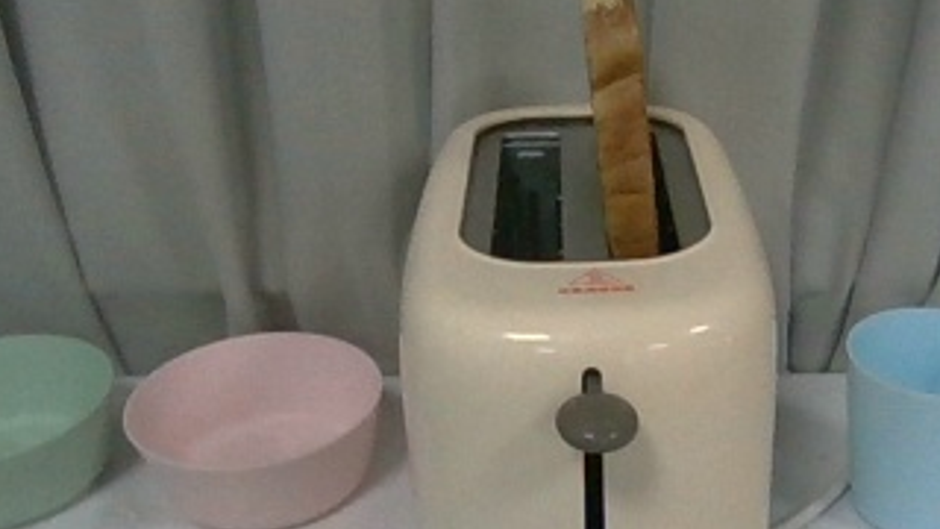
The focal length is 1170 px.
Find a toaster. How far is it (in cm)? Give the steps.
Pixel: (591, 392)
Edges: (403, 399), (774, 399)
Apparent size = 774 - 403 = 371 px
Real size ≈ 12.3 cm
Distance = focal length × real size / apparent size = 1170 × 12.3 / 371 = 38.8 cm
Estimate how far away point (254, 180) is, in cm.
56.5
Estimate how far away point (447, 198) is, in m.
0.445
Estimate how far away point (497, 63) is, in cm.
52.3
